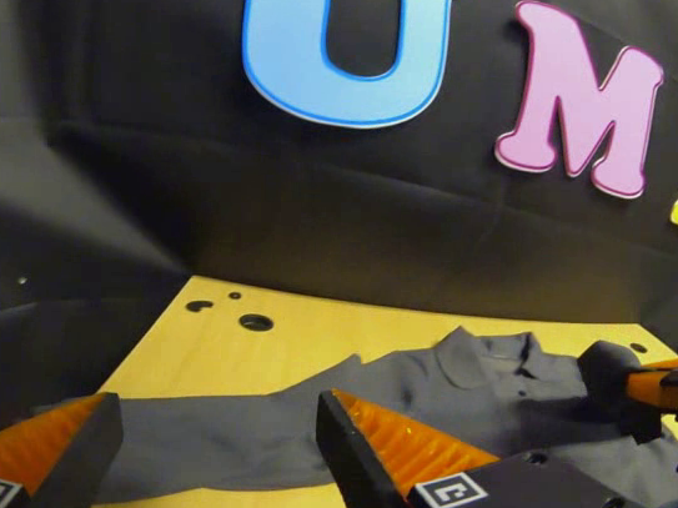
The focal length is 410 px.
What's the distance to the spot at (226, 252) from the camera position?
65.7 cm
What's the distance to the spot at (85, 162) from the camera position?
52.9 cm
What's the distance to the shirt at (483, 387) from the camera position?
52.5 cm
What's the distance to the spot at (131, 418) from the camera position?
32.7 cm
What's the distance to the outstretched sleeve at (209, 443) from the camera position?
33.3 cm
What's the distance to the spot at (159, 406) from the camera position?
35.7 cm
